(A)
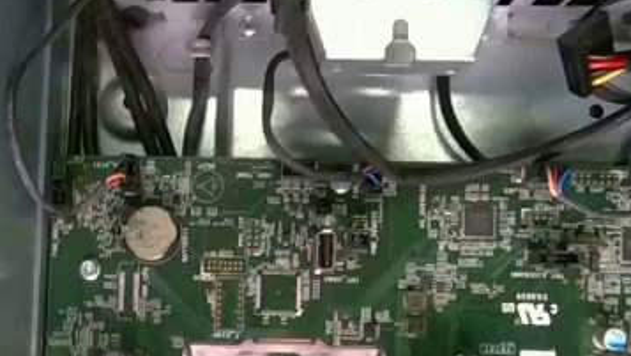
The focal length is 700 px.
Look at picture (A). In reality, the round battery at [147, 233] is 0.023 metres wide.
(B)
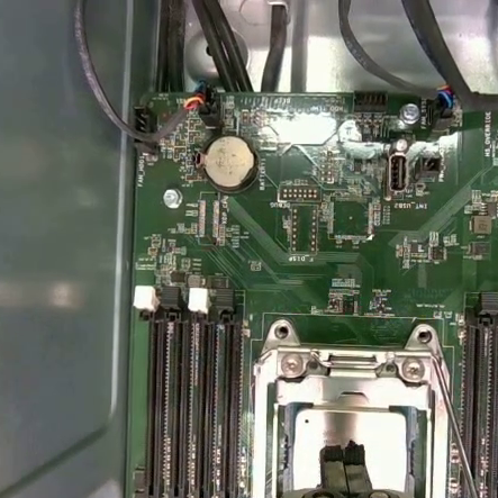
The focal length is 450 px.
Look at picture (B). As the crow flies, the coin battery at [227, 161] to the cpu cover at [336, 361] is 0.088 metres.
